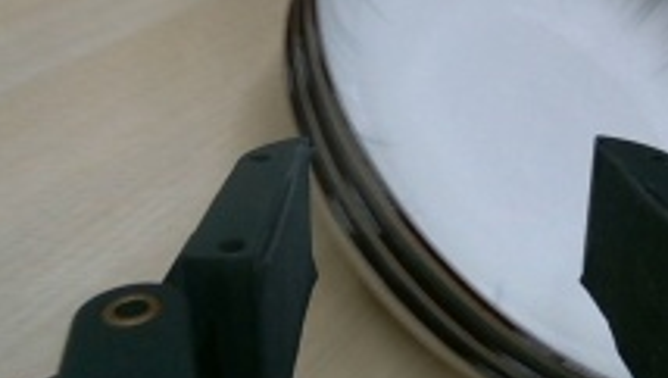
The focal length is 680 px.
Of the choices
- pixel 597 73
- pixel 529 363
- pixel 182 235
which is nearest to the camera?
pixel 529 363

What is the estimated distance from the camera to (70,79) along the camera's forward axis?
7.07 inches

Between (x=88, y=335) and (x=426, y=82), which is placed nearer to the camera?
(x=88, y=335)

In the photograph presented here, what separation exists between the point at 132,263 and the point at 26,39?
0.068 m

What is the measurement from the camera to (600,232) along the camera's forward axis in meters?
0.093

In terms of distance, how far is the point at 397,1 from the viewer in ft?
0.663

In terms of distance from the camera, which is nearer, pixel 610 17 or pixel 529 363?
pixel 529 363

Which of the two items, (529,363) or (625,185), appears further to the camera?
(529,363)

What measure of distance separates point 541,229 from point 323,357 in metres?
0.073

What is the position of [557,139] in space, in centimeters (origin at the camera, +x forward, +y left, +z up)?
(21.2, -7.2, 1.6)

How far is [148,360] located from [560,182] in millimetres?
166

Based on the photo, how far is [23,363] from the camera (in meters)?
0.144

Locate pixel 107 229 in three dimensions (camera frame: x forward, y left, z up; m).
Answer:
(0.164, 0.052, -0.009)

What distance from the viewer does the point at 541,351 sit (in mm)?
131

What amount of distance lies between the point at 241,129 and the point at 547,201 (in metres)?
0.092

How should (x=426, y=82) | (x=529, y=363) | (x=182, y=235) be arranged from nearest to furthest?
1. (x=529, y=363)
2. (x=182, y=235)
3. (x=426, y=82)

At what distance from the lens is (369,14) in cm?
19.2

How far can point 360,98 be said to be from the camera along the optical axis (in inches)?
7.00

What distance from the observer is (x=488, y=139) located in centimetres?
20.0

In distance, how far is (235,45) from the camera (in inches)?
8.13

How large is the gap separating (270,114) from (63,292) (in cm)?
7.4

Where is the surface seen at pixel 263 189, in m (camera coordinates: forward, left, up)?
(0.088, 0.009, 0.000)

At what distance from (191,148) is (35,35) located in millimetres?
50
